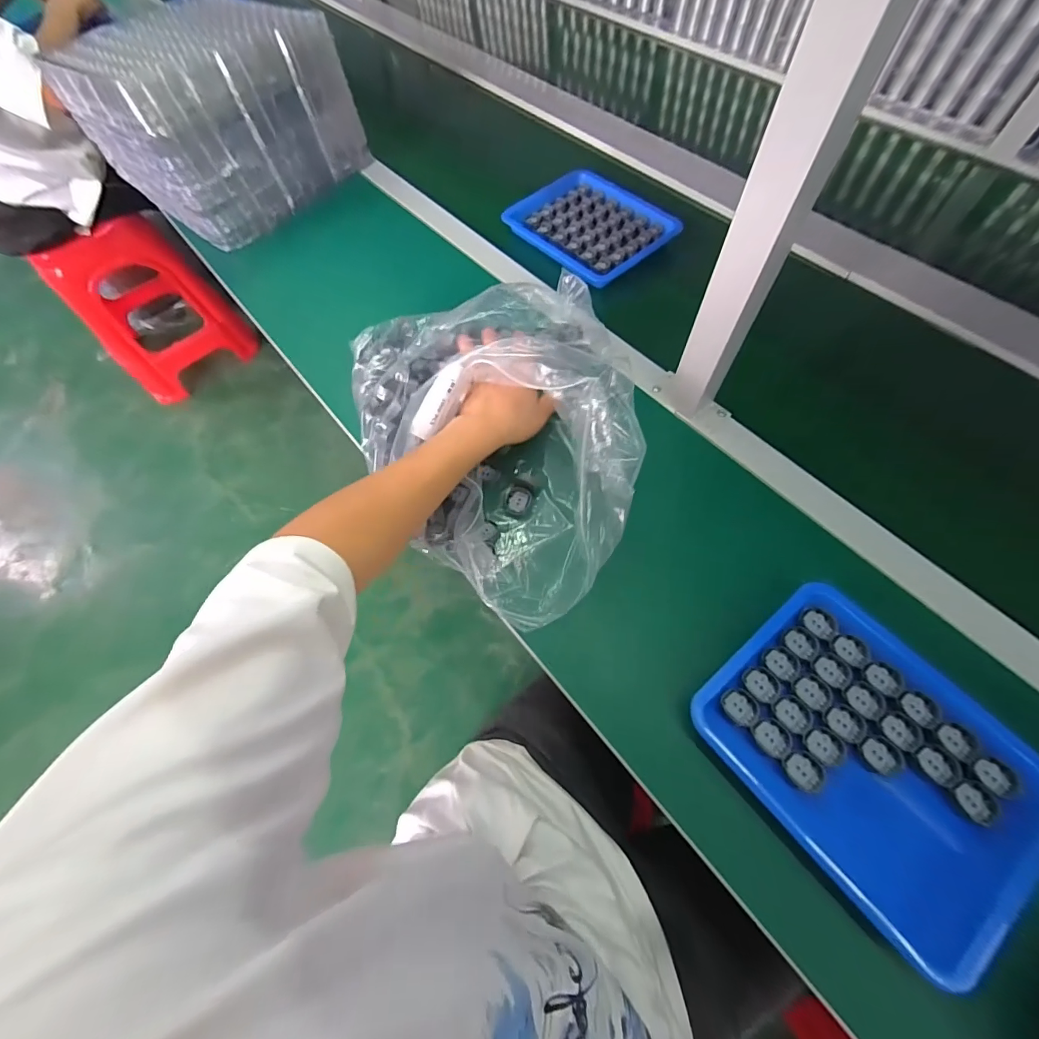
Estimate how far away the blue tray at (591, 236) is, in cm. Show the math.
Edge pixels: (501, 215), (682, 230)
Physical span: about 26.5 cm
Span in pixels = sqrt((682 - 501)^2 + (230 - 215)^2) = 182 px
Focal length: about 440 px
Distance from the camera = focal length * physical span / span in pixels = 440 * 26.5 / 182 = 64.1 cm
